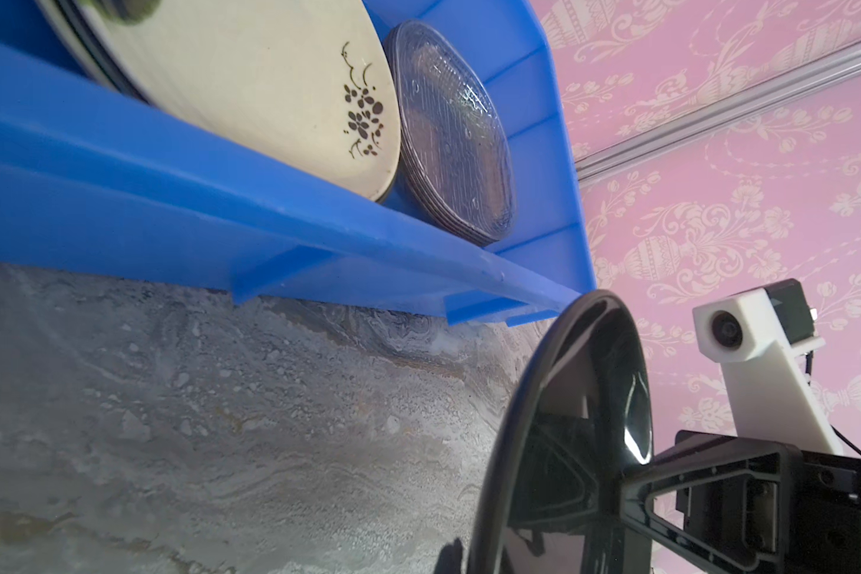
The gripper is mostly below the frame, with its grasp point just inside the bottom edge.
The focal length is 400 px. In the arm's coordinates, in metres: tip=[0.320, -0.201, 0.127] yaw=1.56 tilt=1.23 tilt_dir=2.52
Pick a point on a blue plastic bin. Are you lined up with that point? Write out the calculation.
Blue plastic bin: at (63, 178)
Spot straight below the gripper: (220, 549)
Offset right in the image ~ -0.085 m
Offset up in the image ~ 0.054 m
Image right, in the arm's axes = (cos(yaw), sin(yaw)) = (cos(1.56), sin(1.56)) = (0.011, 1.000)
Image up, in the arm's axes = (-sin(yaw), cos(yaw)) = (-1.000, 0.011)
Move = offset right * image right + offset up * image up = -0.085 * (0.011, 1.000) + 0.054 * (-1.000, 0.011) = (-0.055, -0.084) m
New position = tip + move = (0.320, -0.201) + (-0.055, -0.084) = (0.265, -0.285) m
Distance to move = sqrt((-0.055)**2 + (-0.084)**2) = 0.100 m
Lined up (within 0.02 m)? 0.100 >= 0.02, so no
